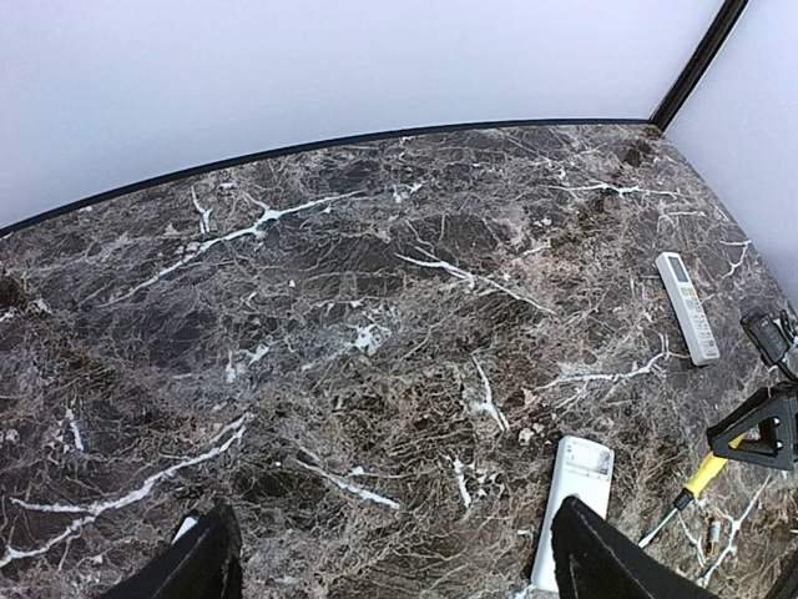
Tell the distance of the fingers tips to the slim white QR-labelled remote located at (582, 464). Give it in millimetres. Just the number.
289

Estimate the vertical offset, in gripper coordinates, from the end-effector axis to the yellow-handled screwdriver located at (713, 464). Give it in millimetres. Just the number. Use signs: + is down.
169

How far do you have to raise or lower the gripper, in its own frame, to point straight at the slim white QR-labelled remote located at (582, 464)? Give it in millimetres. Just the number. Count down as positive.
167

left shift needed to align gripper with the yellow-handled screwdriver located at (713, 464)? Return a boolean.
False

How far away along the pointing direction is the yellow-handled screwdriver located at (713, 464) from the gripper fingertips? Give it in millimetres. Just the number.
146

